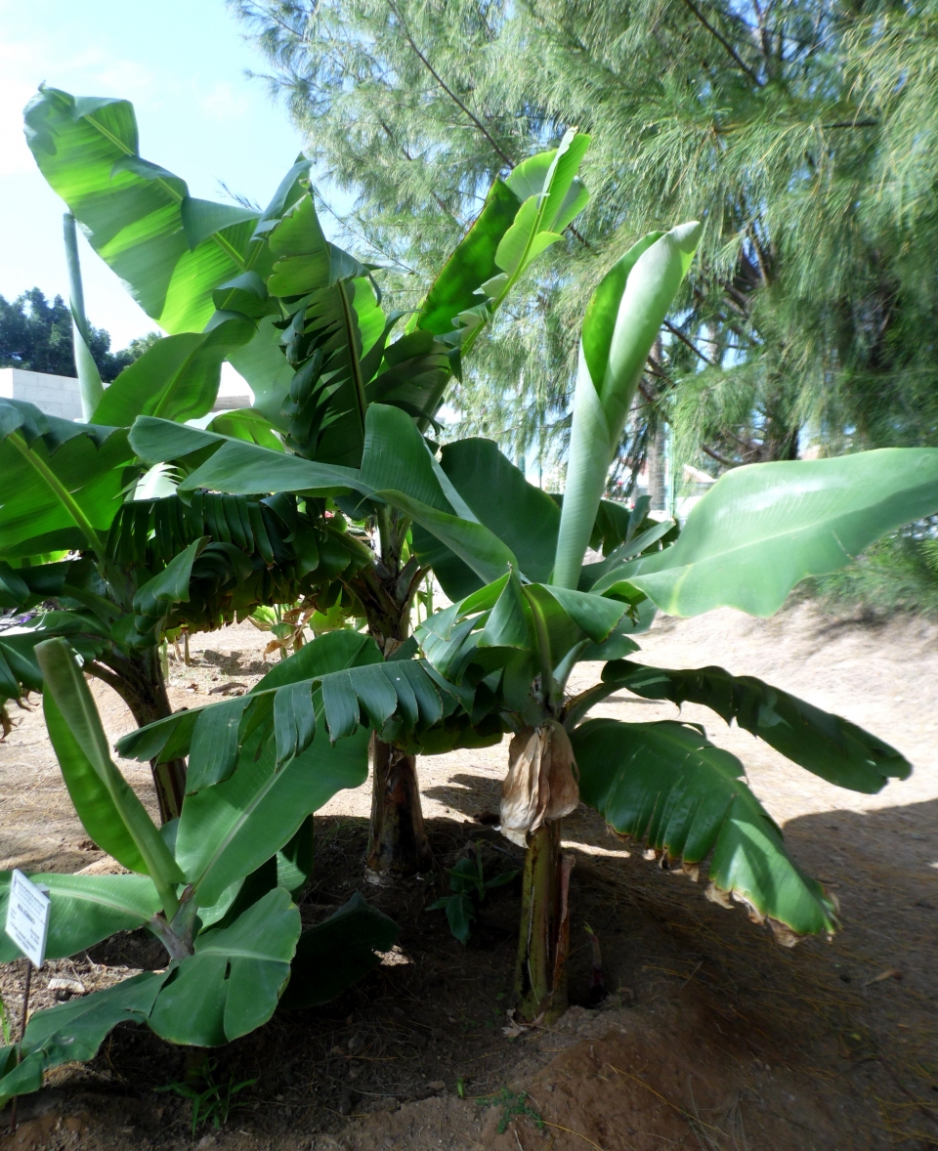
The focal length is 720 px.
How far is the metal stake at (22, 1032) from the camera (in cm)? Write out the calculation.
Edge pixels: (30, 961), (11, 1133)
Real span ≈ 38.9 cm
Apparent span = √((30 - 11)² + (1133 - 961)²) = 173 px
Depth = focal length · real span / apparent span = 720 · 38.9 / 173 = 161.9 cm
